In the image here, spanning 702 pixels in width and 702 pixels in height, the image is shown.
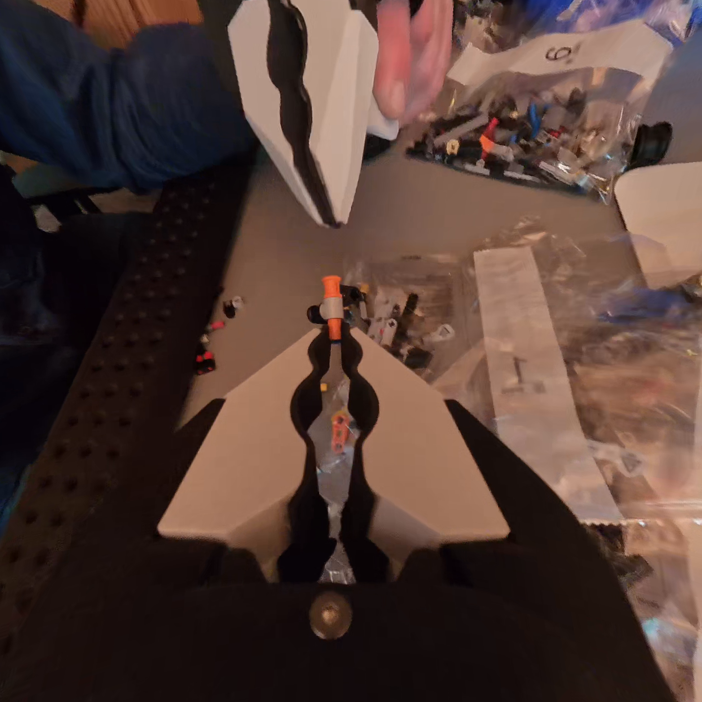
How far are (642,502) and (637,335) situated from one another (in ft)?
0.36

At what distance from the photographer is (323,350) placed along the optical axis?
12.2 cm

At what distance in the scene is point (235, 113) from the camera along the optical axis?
12.53 inches

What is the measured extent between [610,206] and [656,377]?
172mm

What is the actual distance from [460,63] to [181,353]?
39.8 centimetres

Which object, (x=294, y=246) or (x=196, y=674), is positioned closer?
(x=196, y=674)

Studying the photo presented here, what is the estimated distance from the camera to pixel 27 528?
8.46 inches

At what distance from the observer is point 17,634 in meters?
0.18

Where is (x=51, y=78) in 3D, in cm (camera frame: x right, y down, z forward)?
(-24.8, -22.3, 29.4)

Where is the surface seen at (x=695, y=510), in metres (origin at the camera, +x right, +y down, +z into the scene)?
(0.134, 0.063, 0.146)

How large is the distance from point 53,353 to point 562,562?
415 mm

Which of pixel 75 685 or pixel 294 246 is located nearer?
pixel 75 685

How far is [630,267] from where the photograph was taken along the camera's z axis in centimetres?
27.1

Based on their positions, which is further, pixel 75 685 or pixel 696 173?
pixel 696 173

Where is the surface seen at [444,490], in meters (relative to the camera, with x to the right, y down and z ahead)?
(0.018, 0.028, 0.071)

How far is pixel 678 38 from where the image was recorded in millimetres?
315

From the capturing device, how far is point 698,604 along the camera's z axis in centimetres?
15.0

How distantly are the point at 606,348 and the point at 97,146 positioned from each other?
455 mm

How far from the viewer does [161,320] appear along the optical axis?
0.29 metres

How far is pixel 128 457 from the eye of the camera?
0.745ft

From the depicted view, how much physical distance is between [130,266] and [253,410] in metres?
0.31
